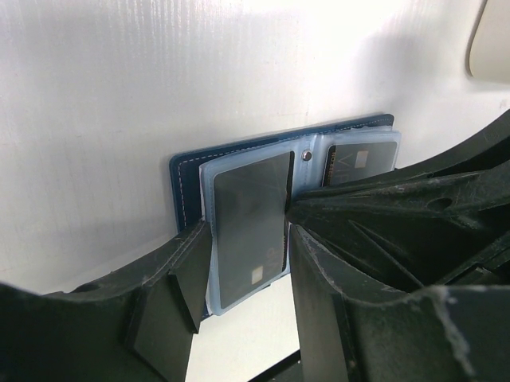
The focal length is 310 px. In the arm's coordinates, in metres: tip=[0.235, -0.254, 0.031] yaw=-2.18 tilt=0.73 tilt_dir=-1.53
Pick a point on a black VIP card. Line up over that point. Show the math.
Black VIP card: at (358, 161)
Where the gripper would land: (234, 216)
Offset right in the image: about 0.086 m
Offset up in the image: about 0.013 m
Image right, in the arm's axes = (cos(yaw), sin(yaw)) = (cos(-2.18), sin(-2.18)) = (-0.572, -0.820)
Image up, in the arm's axes = (-sin(yaw), cos(yaw)) = (0.820, -0.572)
Move = offset right * image right + offset up * image up = 0.086 * (-0.572, -0.820) + 0.013 * (0.820, -0.572) = (-0.039, -0.078) m
Target = tip + move = (0.235, -0.254) + (-0.039, -0.078) = (0.196, -0.332) m
Distance to move = sqrt((-0.039)^2 + (-0.078)^2) = 0.087 m
Already lined up (within 0.02 m)? 0.087 >= 0.02, so no
